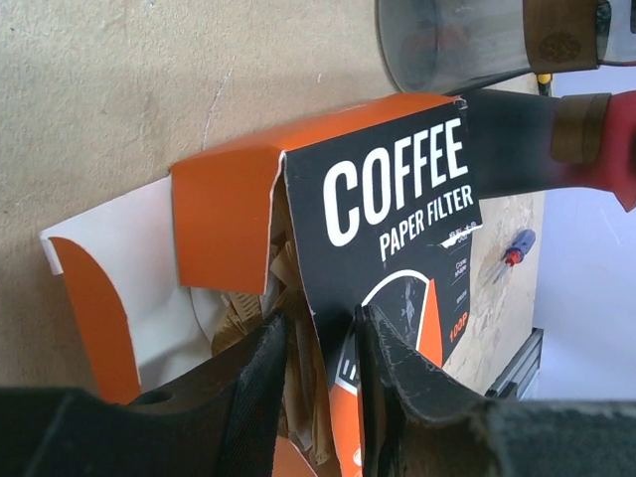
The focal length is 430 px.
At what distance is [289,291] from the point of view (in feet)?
0.439

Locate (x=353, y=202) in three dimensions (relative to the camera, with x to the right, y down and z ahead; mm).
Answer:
(12, -12, 140)

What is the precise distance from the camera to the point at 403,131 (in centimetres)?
15.9

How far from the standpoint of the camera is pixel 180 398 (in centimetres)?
7.4

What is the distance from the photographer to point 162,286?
14.1 cm

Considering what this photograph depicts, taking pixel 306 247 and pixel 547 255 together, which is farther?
pixel 547 255

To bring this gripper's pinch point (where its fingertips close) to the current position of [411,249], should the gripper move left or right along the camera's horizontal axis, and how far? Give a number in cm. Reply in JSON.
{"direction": "right", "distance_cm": 3.5}

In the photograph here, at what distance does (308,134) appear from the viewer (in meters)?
0.131

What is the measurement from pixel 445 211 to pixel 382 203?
0.050 metres

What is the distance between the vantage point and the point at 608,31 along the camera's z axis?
0.178 meters

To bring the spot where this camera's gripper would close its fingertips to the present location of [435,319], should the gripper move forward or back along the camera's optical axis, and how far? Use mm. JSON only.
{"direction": "forward", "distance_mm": 45}

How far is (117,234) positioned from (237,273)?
37 mm

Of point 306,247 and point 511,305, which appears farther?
point 511,305

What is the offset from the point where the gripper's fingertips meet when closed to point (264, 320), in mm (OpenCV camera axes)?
(-19, -1, -21)

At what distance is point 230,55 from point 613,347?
75.2 cm

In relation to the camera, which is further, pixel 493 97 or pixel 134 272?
pixel 493 97

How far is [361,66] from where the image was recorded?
0.221 metres

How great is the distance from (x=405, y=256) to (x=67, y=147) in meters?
0.117

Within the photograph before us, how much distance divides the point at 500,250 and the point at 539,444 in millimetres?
483

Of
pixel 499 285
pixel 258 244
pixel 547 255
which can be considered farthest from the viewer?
pixel 547 255

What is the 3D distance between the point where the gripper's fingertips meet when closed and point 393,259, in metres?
0.033

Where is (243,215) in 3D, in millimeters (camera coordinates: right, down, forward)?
(-21, -7, 124)

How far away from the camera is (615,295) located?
0.643 m

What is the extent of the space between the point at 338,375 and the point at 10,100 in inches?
4.53

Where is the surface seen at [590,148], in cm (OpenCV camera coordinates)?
(17.9, -5.9, 26.6)

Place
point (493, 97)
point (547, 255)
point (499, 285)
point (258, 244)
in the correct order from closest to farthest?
point (258, 244)
point (493, 97)
point (499, 285)
point (547, 255)

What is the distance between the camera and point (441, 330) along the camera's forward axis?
20.0 cm
